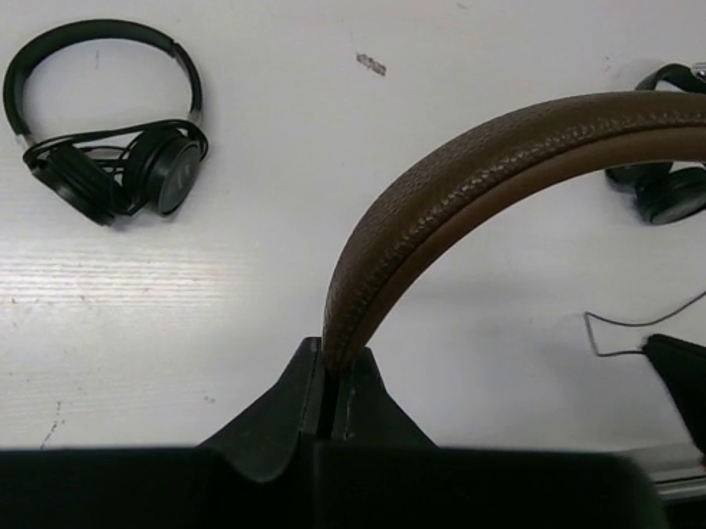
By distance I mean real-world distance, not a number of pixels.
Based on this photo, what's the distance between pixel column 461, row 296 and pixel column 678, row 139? 43.4cm
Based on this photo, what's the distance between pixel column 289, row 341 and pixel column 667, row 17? 53.8cm
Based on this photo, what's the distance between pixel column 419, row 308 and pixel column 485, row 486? 49.5cm
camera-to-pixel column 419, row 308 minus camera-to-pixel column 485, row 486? 49.1cm
